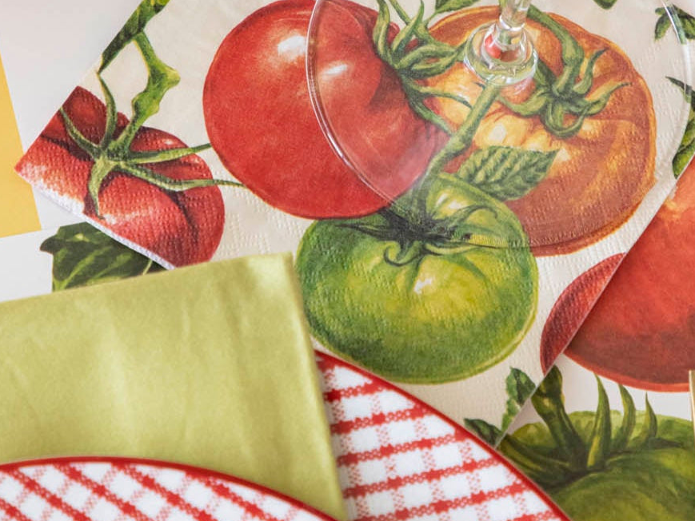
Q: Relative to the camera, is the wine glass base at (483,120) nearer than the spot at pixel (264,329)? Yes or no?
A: no
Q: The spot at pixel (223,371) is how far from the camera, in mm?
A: 338 mm
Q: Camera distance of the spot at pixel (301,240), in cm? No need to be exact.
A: 39 cm
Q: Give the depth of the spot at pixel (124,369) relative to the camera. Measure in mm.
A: 336 mm
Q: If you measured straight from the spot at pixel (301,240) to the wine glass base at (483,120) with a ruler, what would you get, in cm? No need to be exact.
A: 5 cm
